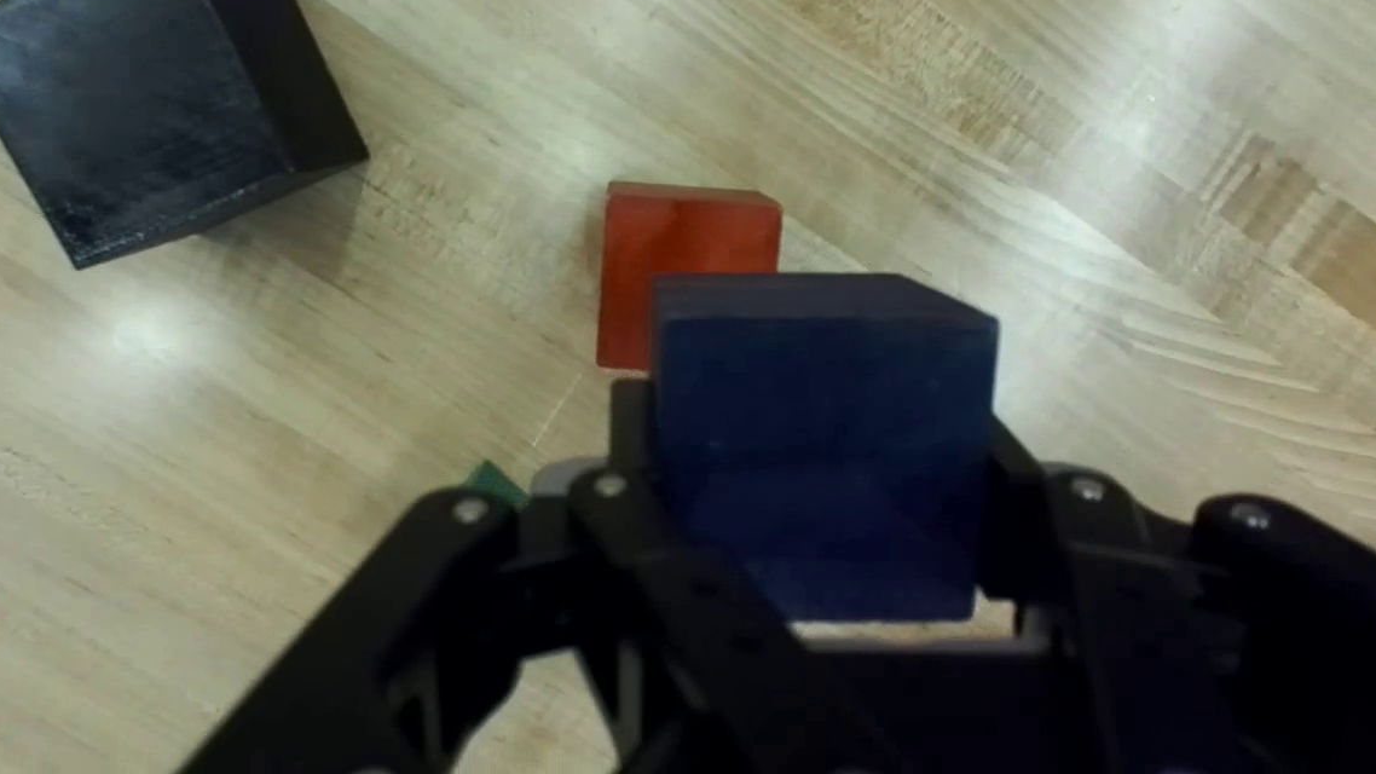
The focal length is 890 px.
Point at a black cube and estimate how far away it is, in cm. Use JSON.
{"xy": [126, 97], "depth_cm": 22.8}
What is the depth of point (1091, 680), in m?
0.08
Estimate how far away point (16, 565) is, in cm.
34.0
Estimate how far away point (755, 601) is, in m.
0.09
